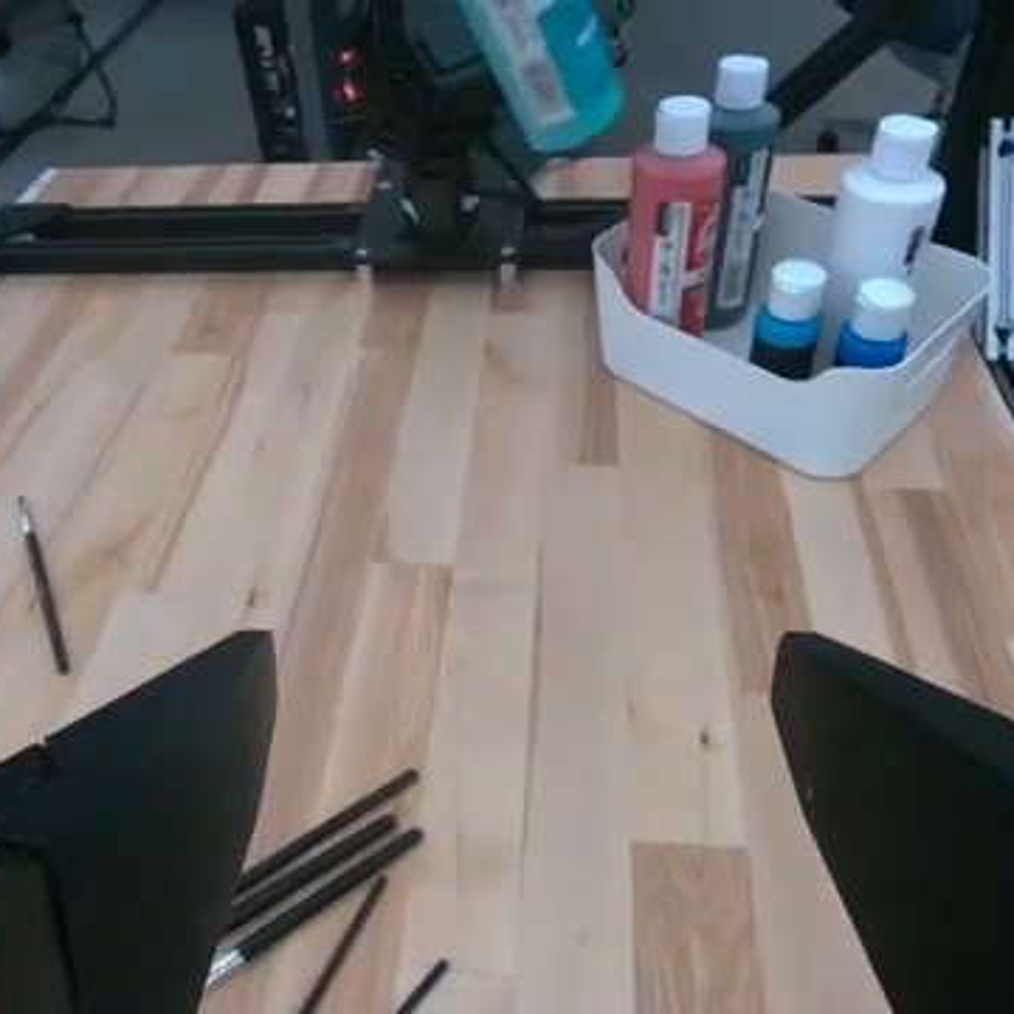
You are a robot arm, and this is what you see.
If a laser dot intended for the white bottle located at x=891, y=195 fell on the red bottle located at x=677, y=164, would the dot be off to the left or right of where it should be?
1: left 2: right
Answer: 1
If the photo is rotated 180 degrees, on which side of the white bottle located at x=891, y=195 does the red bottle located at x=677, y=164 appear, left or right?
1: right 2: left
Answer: 1
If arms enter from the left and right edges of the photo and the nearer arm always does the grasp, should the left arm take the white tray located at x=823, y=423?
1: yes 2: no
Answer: 2
